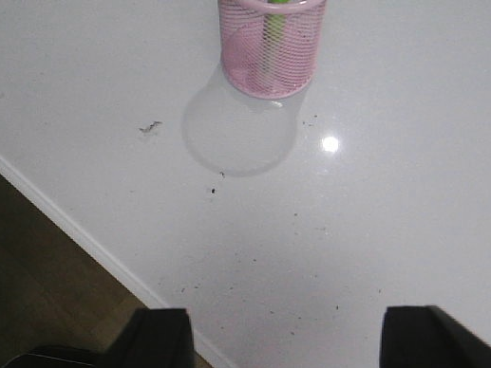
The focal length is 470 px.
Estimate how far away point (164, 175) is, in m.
0.36
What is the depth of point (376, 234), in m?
0.35
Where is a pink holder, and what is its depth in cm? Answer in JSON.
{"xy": [270, 38], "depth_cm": 32.6}
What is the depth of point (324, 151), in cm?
37.7
